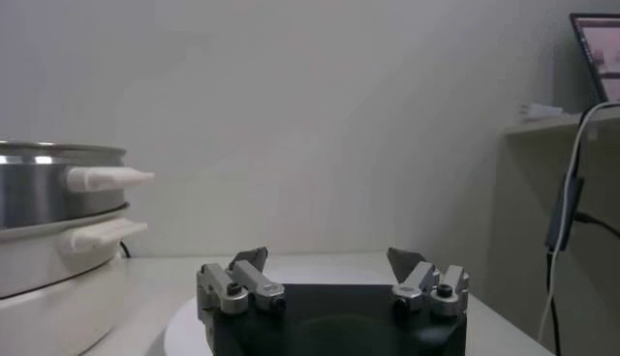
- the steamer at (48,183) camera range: 28.6 cm
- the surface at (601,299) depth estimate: 81.3 cm
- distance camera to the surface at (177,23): 66.1 cm
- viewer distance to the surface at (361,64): 70.4 cm
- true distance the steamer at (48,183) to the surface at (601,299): 115.6 cm
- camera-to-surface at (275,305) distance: 14.2 cm
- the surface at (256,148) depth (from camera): 69.4 cm
